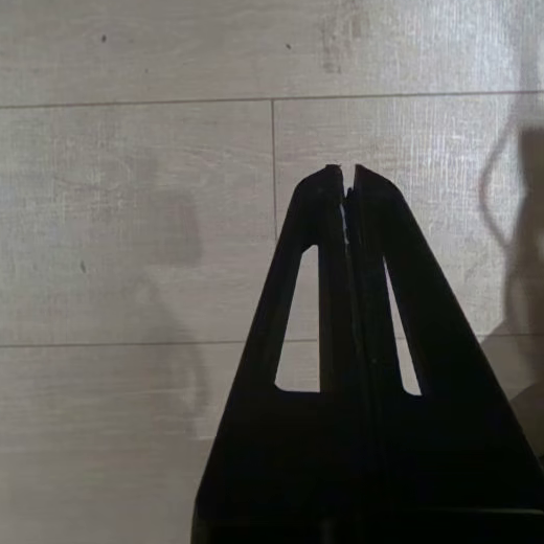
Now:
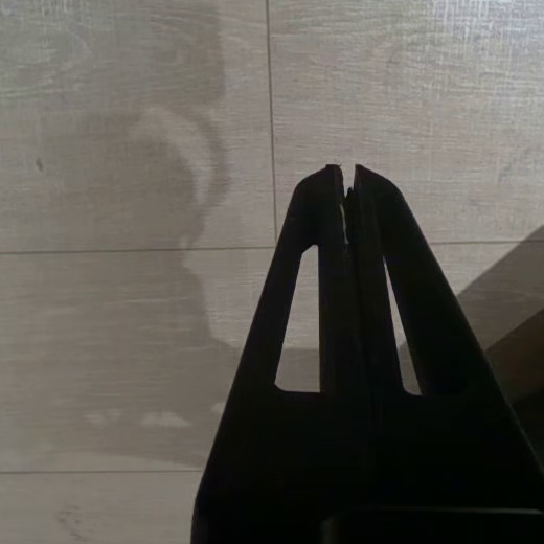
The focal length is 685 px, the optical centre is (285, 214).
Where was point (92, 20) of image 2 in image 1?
[137, 150]
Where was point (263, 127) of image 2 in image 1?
[268, 235]
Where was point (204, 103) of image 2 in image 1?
[221, 216]
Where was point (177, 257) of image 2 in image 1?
[192, 350]
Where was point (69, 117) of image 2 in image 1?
[111, 227]
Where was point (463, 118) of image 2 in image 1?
[431, 228]
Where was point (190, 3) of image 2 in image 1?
[214, 138]
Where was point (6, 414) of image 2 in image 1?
[25, 507]
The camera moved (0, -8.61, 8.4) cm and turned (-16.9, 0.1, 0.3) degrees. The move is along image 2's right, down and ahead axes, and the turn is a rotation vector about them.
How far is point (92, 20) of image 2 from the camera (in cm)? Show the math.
Match in image 1: (137, 150)
Lens distortion: small
With the camera's turn undone = (137, 150) rotated by (16.9, -0.1, -0.3) degrees = (124, -65)
Shift in y = -65 - 20 = -85 px
Pixels from centre = -65 - 214 = -279 px
Depth = (focal length * move down - pixels from centre * move ahead) / shift = (685 * (-8.61) - (-279) * 8.4) / (-85) = (-5897.85 - (-2343.6)) / (-85) = -3554.25 / (-85) = 41.8 cm
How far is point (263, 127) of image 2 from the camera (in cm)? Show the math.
Match in image 1: (268, 235)
Lens distortion: small
With the camera's turn undone = (268, 235) rotated by (16.9, -0.1, -0.3) degrees = (266, 29)
Shift in y = 29 - 127 = -98 px
Pixels from centre = 29 - 214 = -185 px
Depth = (focal length * move down - pixels from centre * move ahead) / shift = (685 * (-8.61) - (-185) * 8.4) / (-98) = (-5897.85 - (-1554)) / (-98) = -4343.85 / (-98) = 44.3 cm
